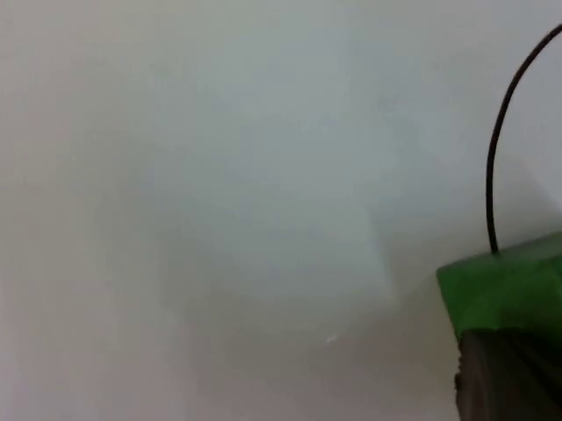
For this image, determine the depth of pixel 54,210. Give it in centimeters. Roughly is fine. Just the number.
14
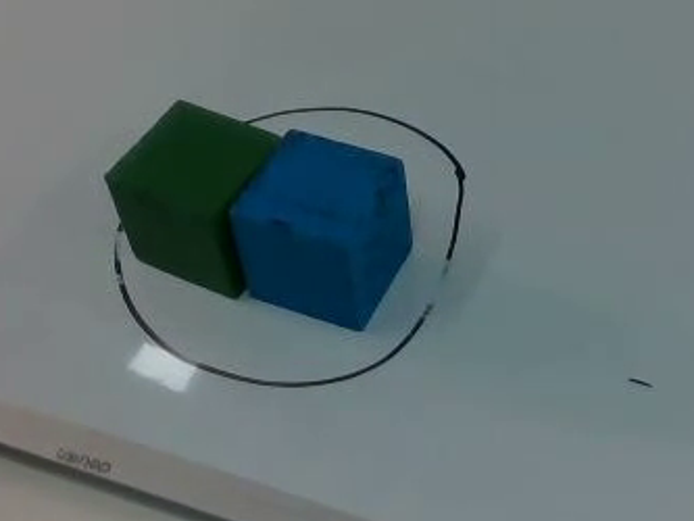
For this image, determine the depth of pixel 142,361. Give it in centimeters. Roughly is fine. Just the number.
49
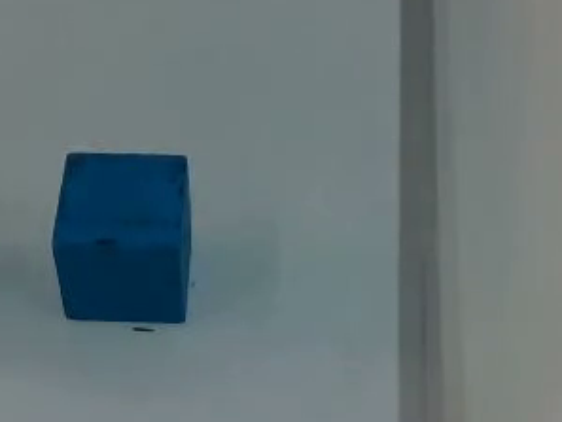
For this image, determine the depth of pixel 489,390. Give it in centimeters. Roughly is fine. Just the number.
44
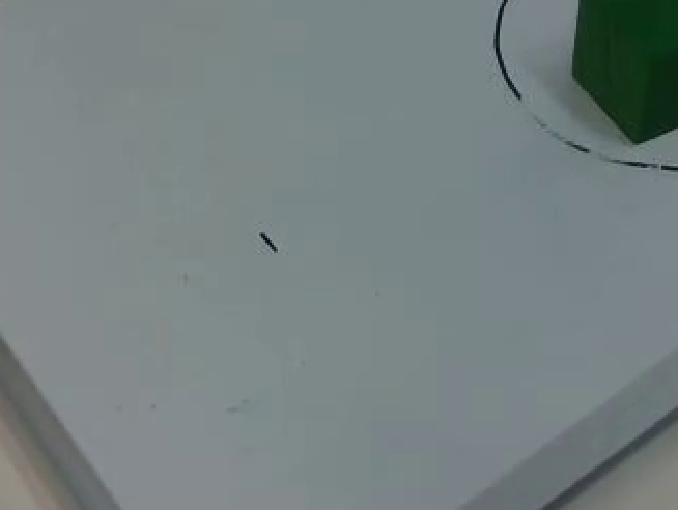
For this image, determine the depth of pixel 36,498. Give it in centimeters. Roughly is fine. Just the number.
44
